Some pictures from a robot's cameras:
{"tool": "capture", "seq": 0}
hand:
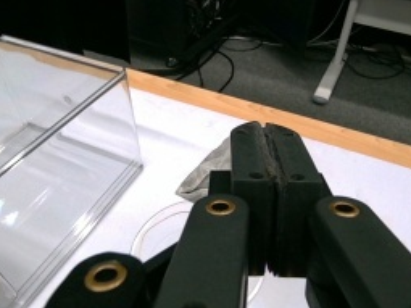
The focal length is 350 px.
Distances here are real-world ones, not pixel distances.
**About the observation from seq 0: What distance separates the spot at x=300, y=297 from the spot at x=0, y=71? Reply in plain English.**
Roughly 34 cm.

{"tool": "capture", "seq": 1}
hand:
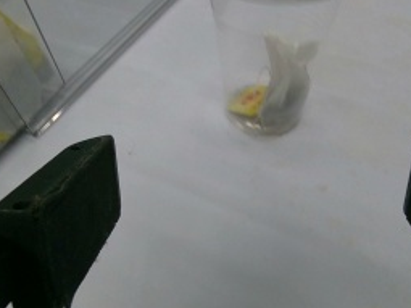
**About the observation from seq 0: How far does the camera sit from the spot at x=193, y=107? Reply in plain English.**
Close to 42 cm.

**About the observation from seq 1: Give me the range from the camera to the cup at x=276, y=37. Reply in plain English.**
Somewhere near 15 cm.

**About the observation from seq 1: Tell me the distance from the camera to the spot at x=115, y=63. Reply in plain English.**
26 cm, roughly.

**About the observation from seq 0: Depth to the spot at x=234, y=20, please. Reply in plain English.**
Roughly 190 cm.

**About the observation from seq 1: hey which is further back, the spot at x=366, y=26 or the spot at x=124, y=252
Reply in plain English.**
That's the spot at x=366, y=26.

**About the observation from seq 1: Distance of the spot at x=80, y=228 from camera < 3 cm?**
No

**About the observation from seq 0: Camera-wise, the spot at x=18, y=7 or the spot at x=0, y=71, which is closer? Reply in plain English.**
It's the spot at x=0, y=71.

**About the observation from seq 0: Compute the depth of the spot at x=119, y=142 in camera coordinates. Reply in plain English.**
31 cm or so.

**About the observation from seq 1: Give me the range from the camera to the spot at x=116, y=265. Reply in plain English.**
Depth: 17 cm.

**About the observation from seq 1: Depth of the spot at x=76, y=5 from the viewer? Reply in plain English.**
Maybe 31 cm.

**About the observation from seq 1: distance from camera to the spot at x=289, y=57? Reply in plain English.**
Somewhere near 16 cm.

